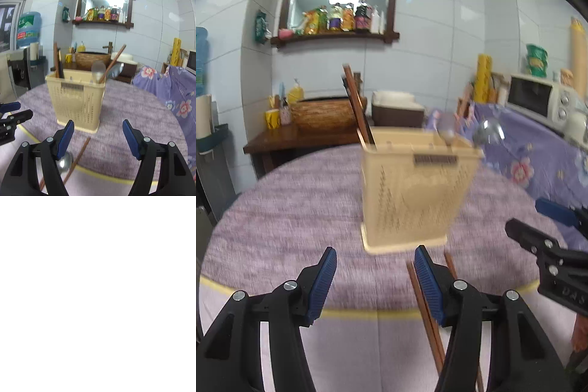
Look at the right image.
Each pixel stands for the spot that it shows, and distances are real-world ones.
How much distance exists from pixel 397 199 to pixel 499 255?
0.21 metres

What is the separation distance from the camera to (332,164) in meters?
0.47

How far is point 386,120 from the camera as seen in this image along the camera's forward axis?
2.349 ft

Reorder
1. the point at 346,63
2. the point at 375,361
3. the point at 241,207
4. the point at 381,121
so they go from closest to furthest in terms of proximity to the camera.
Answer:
the point at 375,361
the point at 241,207
the point at 381,121
the point at 346,63

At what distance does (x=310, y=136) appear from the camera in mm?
694

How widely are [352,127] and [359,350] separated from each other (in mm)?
819

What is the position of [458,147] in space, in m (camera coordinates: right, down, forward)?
(0.094, -0.069, 0.245)

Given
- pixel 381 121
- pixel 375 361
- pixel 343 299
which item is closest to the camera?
pixel 375 361

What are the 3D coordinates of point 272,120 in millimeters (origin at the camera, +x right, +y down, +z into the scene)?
(-650, -433, 805)

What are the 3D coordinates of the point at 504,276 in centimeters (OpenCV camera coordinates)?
(17.8, 12.2, 23.1)

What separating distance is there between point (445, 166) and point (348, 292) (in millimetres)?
185

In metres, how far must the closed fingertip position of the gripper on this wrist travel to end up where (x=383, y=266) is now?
0.12

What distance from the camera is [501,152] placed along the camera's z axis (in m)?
0.85

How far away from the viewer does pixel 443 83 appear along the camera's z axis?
109.7cm

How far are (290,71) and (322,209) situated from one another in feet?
3.45

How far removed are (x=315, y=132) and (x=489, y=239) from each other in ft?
2.50

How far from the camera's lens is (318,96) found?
0.96 m

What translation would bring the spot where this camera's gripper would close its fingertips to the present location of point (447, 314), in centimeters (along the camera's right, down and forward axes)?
(3.4, 0.6, -7.0)

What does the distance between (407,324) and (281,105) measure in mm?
1187

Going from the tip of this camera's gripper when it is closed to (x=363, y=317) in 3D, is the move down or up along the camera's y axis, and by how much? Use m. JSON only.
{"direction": "down", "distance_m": 0.097}

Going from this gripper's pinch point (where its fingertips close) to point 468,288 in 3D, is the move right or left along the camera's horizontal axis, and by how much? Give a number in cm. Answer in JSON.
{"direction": "right", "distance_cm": 4.7}

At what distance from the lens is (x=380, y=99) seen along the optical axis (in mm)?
677

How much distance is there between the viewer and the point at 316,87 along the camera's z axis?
36.60 inches

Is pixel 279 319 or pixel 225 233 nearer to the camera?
pixel 279 319

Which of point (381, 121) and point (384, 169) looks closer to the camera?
point (384, 169)

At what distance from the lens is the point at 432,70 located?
1.03 meters

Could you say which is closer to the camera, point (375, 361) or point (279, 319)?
point (279, 319)
